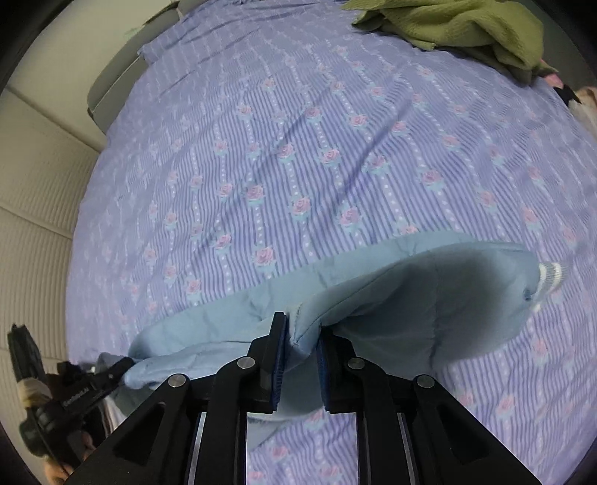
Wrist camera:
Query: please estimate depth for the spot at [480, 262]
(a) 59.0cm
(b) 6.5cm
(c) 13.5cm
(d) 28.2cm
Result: (c)
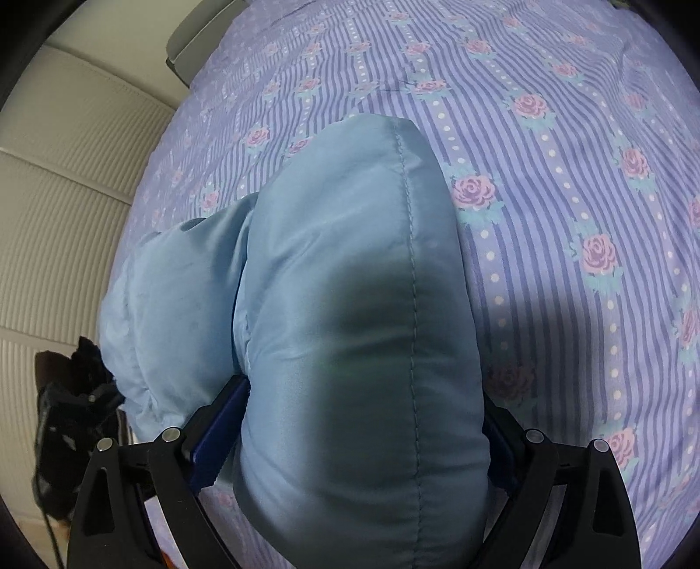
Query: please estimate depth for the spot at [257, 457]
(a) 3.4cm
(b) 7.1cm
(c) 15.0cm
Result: (b)
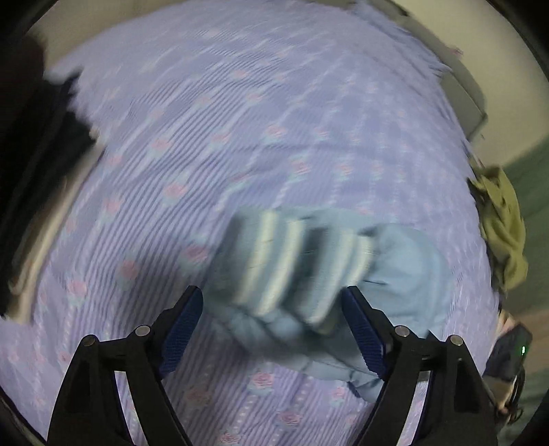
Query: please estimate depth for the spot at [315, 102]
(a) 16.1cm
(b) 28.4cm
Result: (b)
